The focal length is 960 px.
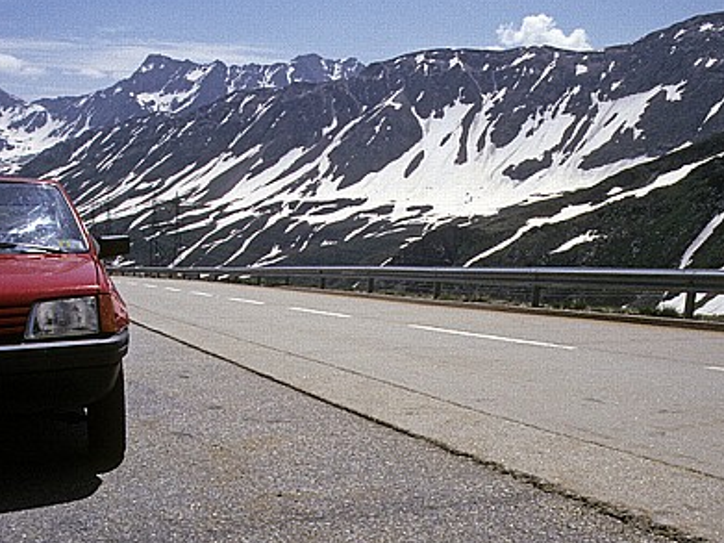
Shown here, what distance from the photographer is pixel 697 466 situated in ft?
15.9

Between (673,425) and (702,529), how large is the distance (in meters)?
2.39

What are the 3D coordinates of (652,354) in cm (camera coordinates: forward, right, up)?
(1004, 303, -87)

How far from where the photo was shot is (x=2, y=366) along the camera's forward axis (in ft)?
14.1

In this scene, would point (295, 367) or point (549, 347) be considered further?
point (549, 347)

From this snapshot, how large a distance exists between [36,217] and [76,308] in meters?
1.53

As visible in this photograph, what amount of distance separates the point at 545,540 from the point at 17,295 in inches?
102

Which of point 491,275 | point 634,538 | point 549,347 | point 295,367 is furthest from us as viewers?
point 491,275

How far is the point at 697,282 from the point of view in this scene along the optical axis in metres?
14.9

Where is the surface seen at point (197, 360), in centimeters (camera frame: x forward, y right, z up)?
(959, -165, -89)

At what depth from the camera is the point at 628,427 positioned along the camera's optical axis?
594cm

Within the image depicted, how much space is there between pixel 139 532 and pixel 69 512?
48 centimetres

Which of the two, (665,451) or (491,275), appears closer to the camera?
(665,451)

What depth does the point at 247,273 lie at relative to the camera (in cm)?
3426

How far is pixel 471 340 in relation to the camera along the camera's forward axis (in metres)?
11.7

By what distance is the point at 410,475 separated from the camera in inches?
181

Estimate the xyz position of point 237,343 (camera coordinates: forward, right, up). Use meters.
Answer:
(11.21, -1.45, -0.84)

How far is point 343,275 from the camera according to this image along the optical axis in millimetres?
28311

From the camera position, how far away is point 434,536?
12.0 ft

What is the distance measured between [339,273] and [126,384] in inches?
815

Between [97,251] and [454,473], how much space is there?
2755 millimetres

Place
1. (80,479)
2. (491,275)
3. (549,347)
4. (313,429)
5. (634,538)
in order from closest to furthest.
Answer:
(634,538) → (80,479) → (313,429) → (549,347) → (491,275)

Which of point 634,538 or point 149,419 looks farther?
point 149,419
